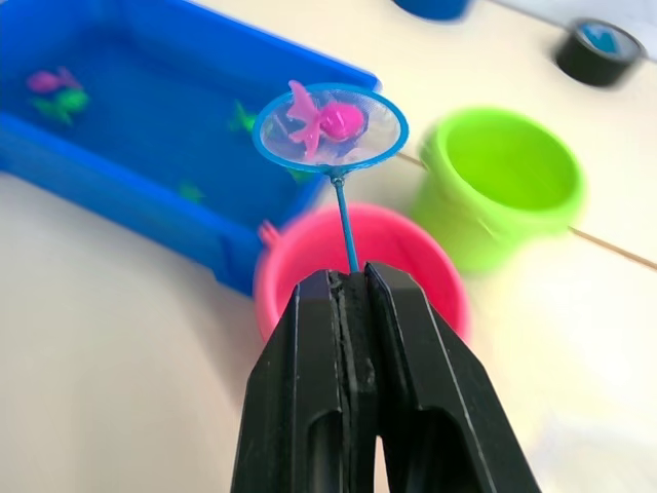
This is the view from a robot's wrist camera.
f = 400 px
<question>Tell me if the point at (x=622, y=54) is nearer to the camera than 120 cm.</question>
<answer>Yes</answer>
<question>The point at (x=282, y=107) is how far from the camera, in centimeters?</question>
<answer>21.0</answer>
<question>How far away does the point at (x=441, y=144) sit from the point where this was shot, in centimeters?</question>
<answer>27.4</answer>
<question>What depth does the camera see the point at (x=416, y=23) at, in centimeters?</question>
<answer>54.6</answer>
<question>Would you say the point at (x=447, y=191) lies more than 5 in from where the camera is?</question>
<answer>Yes</answer>
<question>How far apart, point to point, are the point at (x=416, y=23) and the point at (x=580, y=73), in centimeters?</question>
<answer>22.5</answer>
